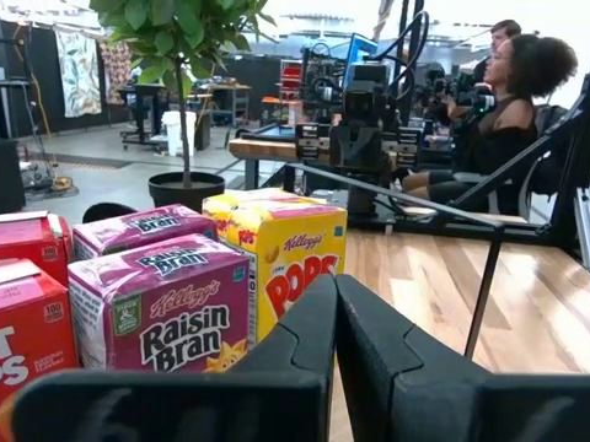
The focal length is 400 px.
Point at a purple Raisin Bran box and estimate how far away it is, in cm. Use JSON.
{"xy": [157, 295], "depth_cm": 17.2}
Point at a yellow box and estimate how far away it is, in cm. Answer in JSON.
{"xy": [287, 232], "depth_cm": 25.4}
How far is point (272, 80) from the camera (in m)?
4.851
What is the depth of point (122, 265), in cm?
17.6
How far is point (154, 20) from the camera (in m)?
0.463
